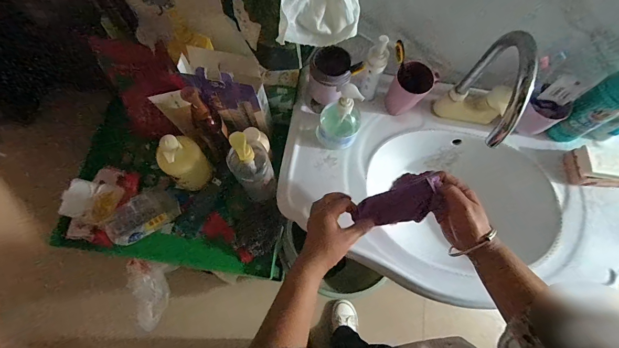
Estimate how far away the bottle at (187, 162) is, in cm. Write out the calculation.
Edge pixels: (160, 139), (207, 183)
Real size ≈ 13.7 cm
Size in the image = √((207 - 160)² + (183 - 139)²) = 64 px
Focal length ≈ 310 px
Distance = focal length × real size / size in the image = 310 × 13.7 / 64 = 66.4 cm
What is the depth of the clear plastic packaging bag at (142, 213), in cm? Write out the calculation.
Edge pixels: (108, 237), (175, 196)
Real size ≈ 17.6 cm
Size in the image = √((175 - 108)² + (237 - 196)²) = 79 px
Distance = focal length × real size / size in the image = 310 × 17.6 / 79 = 69.1 cm
